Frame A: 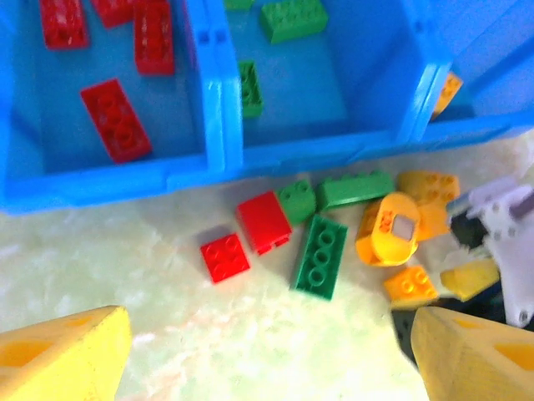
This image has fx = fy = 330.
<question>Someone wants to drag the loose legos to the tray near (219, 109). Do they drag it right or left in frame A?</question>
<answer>left</answer>
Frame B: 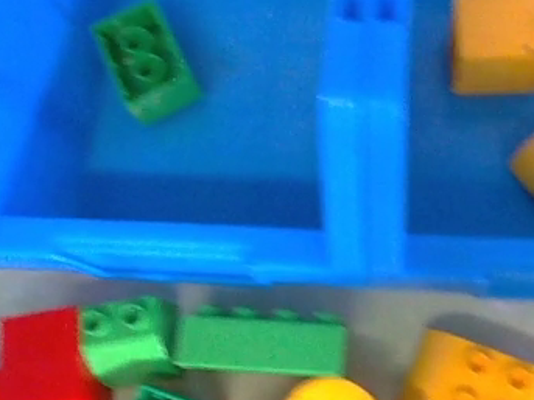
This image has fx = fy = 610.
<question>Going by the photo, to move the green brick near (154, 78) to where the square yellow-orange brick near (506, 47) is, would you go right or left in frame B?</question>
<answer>right</answer>
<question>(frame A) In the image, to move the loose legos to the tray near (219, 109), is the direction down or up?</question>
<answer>up</answer>
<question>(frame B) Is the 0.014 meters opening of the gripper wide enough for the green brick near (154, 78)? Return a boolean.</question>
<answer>false</answer>
